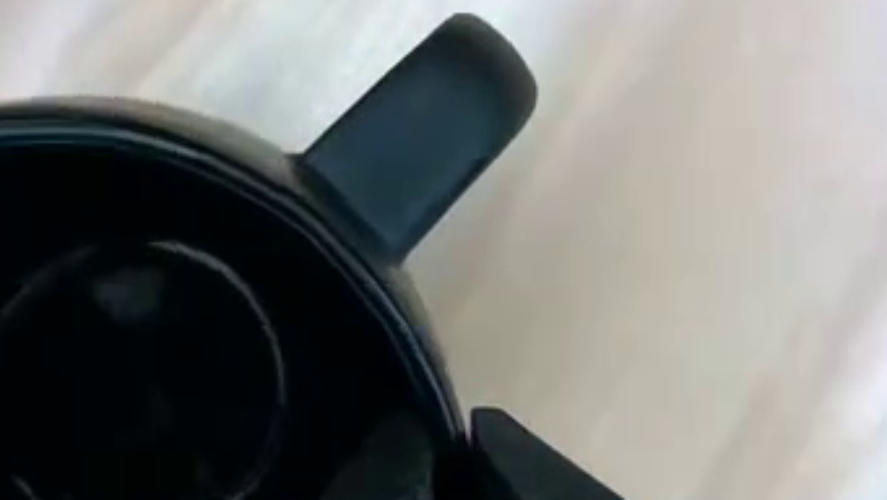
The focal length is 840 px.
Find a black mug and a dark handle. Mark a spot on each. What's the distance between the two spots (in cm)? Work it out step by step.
Black mug: pixel (14, 384), depth ≈ 14.3 cm
Dark handle: pixel (435, 121), depth ≈ 12.0 cm
Offset in the image plane ≈ 8.1 cm
Depth offset = 14.3 − 12.0 = 2.3 cm
Total distance = √(offset in the image plane² + depth offset²) = √(8.1² + 2.3²) = 8.4 cm
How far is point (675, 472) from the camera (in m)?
0.199
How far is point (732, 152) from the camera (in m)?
0.192
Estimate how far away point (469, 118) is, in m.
0.122
